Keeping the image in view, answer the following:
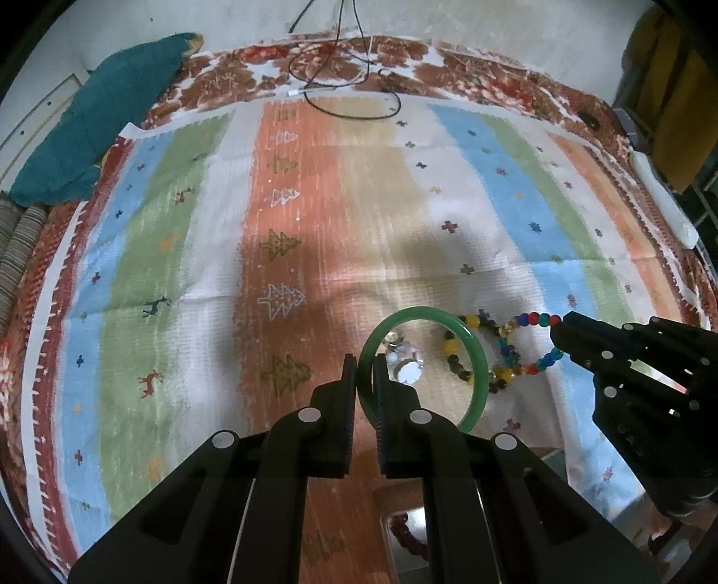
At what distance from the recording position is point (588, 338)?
0.379 ft

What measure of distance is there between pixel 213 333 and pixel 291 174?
0.215 m

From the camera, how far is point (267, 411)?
0.645 feet

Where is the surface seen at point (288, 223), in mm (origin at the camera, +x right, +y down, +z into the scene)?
(-81, -79, 282)

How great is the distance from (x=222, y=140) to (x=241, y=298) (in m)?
0.293

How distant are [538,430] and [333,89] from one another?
0.637 m

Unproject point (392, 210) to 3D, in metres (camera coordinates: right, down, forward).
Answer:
(0.033, -0.098, 0.304)

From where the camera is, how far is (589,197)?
39.6 centimetres

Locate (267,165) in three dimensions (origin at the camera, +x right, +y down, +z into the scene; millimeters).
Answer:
(-128, -174, 322)

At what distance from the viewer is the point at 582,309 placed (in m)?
0.271

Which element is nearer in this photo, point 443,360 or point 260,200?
point 443,360

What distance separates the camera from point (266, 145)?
341mm

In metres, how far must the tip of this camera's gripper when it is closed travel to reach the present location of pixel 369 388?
0.016

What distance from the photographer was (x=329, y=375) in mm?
218

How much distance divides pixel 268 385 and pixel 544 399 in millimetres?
260

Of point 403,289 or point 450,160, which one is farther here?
point 450,160

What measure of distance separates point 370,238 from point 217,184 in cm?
21.5

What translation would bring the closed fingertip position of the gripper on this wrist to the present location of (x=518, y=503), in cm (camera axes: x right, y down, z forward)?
(3.6, 1.3, -8.8)

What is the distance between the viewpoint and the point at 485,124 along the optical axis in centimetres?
44.7

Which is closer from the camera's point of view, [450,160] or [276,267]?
[276,267]

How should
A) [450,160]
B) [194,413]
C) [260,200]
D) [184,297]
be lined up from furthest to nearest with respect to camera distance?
[450,160], [260,200], [184,297], [194,413]

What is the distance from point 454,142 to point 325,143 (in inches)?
8.39

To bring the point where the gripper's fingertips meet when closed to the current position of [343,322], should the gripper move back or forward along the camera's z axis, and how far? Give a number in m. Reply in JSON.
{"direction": "forward", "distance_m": 0.110}

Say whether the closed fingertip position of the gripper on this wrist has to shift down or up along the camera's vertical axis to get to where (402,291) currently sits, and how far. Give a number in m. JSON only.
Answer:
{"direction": "up", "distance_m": 0.039}

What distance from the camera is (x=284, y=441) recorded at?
0.066m

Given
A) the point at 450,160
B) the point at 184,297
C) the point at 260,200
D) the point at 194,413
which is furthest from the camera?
the point at 450,160

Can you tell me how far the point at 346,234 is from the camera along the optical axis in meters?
0.283
